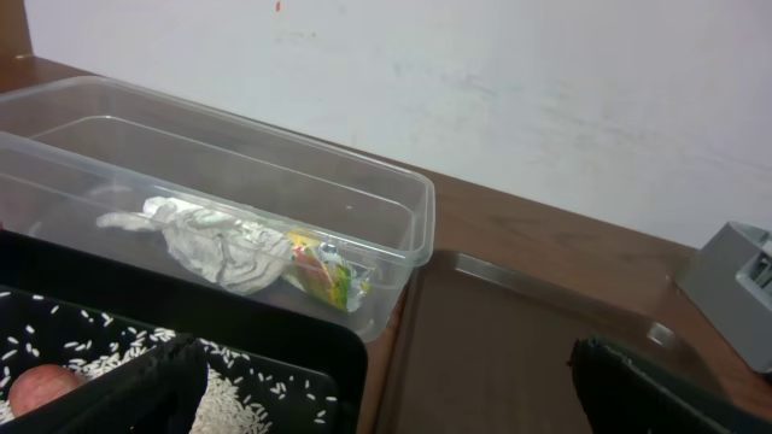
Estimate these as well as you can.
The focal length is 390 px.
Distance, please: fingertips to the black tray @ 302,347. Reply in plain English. 18.6 cm, roughly.
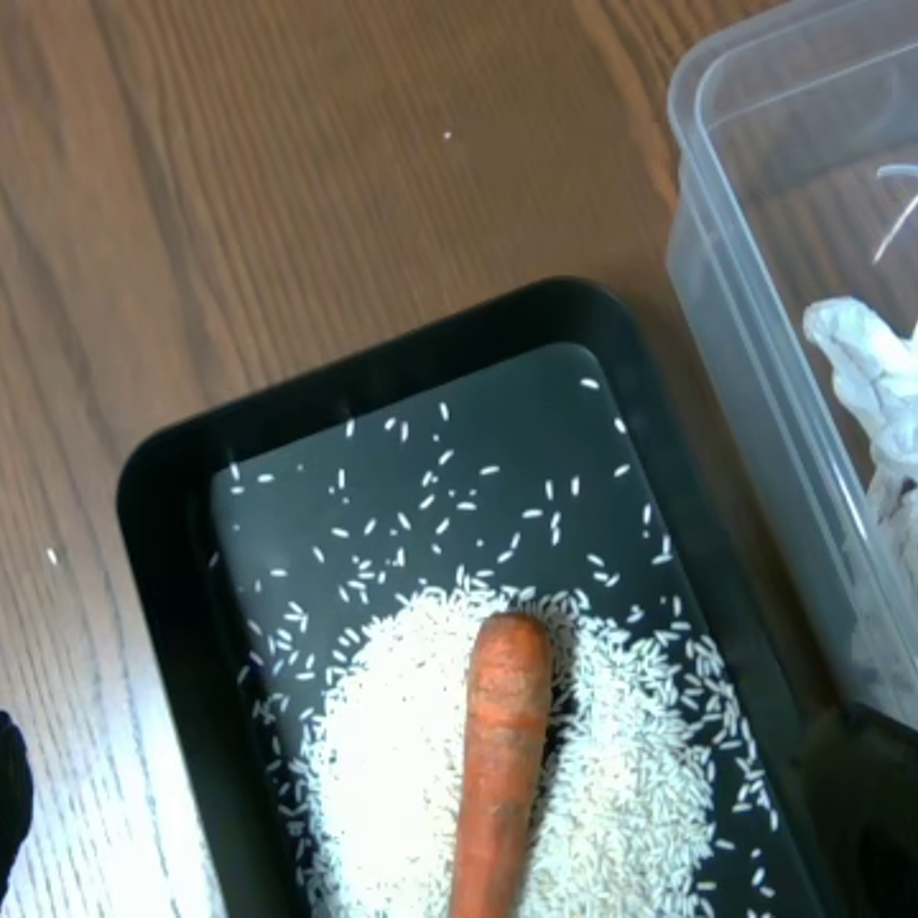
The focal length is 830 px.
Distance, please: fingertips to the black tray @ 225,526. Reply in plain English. 23.4 cm, roughly.
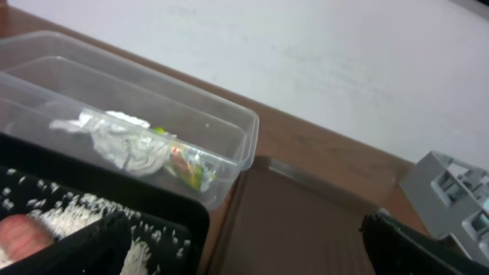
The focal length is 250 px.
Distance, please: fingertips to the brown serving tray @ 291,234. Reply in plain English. 27.6 cm, roughly.
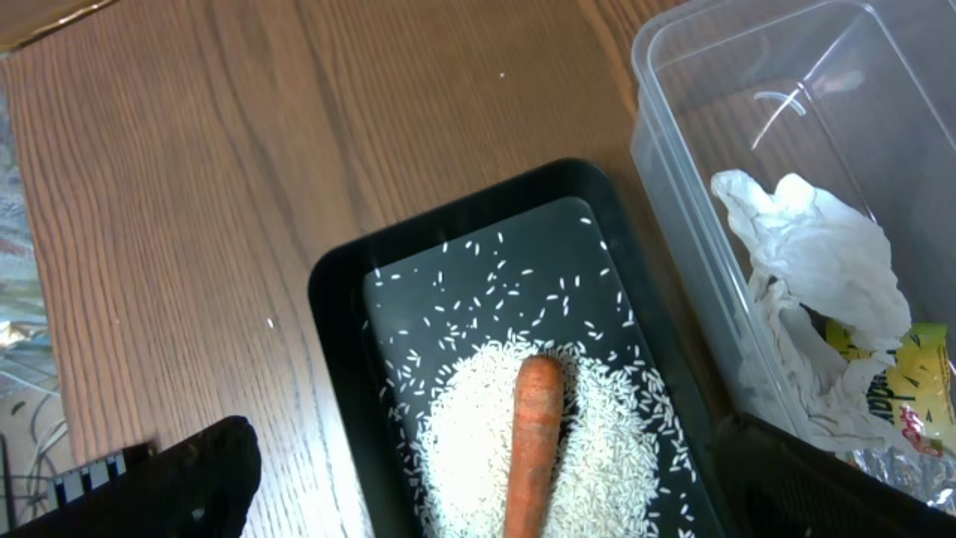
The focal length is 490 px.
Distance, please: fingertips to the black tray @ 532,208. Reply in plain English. 22.9 cm, roughly.
